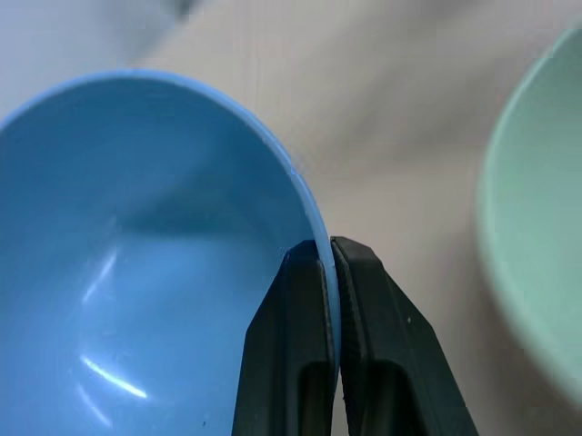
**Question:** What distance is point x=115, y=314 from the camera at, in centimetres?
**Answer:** Around 13.9 cm.

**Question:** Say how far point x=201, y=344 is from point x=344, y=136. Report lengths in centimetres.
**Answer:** approx 17.5 cm

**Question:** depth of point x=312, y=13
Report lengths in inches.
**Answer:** The depth is 13.8 in.

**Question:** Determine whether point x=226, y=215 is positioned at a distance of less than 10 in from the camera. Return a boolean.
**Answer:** true

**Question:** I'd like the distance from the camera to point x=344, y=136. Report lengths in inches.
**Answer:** Depth: 9.9 in.

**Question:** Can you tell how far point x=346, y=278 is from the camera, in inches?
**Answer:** That's 2.9 in.

